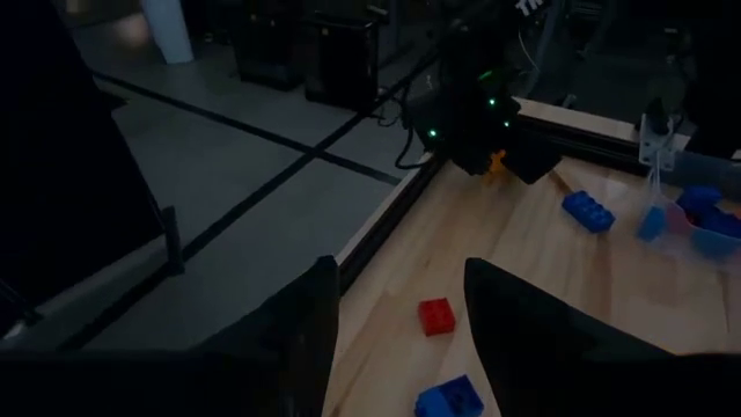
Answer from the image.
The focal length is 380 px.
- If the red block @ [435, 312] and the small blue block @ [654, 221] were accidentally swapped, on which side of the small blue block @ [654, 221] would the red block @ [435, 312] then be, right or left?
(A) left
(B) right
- B
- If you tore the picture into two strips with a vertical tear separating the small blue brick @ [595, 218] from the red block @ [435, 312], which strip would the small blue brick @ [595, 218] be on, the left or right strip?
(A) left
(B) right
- B
